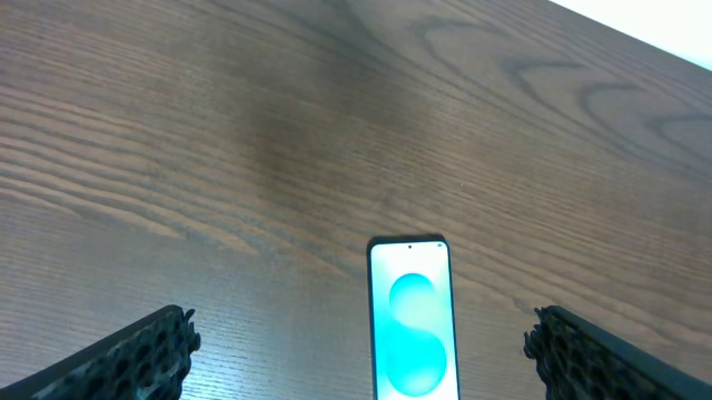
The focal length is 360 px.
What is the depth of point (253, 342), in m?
0.284
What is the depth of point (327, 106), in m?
0.329
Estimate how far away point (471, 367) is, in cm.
32.6
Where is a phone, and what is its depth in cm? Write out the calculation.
Pixel: (412, 305)
Endpoints: (371, 320), (454, 316)
Size in the image = √((454 - 371)² + (320 - 316)²) = 83 px
Actual size ≈ 7.5 cm
Depth = focal length · actual size / size in the image = 360 · 7.5 / 83 = 32.5 cm
